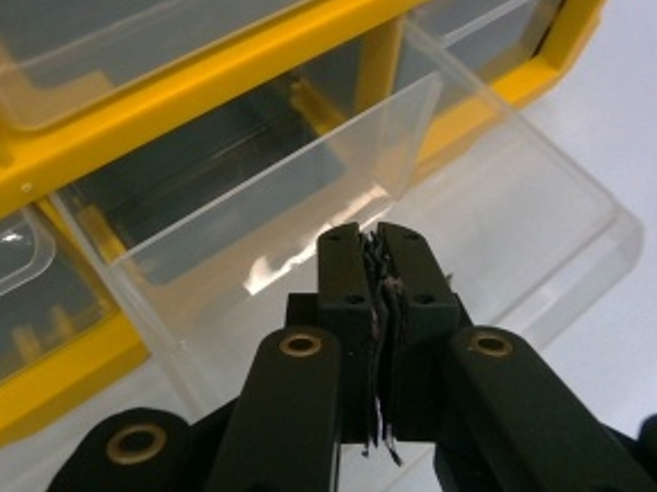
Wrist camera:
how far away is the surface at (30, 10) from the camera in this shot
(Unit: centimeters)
9.6 cm

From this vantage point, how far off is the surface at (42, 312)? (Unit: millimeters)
161 mm

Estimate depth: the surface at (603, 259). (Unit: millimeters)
125 mm

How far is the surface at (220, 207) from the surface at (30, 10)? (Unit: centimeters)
6.0 cm

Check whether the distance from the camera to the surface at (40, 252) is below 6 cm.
No

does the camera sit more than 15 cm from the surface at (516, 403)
No

